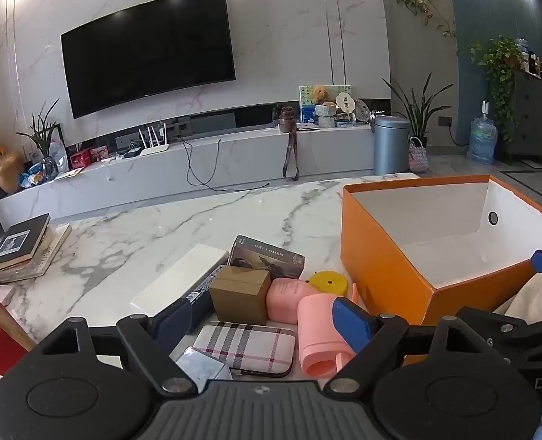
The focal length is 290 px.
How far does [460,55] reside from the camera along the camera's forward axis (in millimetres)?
1794

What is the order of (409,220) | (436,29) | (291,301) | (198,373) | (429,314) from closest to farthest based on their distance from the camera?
(429,314) < (198,373) < (291,301) < (409,220) < (436,29)

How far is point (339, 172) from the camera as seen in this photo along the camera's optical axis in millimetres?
1925

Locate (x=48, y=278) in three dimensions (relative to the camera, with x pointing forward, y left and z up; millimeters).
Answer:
(427, 436, -109)

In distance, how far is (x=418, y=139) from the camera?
180.6cm

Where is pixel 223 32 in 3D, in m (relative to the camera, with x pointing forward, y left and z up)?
(1.547, 0.293, 1.226)

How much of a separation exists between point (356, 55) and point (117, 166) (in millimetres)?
1861

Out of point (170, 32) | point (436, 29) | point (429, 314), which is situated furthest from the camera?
point (436, 29)

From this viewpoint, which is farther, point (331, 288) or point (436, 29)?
point (436, 29)

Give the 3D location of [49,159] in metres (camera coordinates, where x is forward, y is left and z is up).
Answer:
(1.672, 1.687, 0.496)

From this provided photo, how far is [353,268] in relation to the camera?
362 millimetres

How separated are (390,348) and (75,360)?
0.302 feet

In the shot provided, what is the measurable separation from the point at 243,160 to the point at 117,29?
4.315 feet

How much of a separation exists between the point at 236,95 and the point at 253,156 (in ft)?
1.554

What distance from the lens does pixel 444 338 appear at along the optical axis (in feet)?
0.244

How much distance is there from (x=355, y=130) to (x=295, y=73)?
58.2 centimetres

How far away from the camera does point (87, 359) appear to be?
59 millimetres

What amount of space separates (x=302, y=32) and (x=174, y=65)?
90.3cm

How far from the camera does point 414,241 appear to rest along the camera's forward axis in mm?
422

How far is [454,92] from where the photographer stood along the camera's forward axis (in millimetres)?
1984

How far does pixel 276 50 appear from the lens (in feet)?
5.667

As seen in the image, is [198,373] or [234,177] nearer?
[198,373]

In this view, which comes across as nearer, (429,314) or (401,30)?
(429,314)
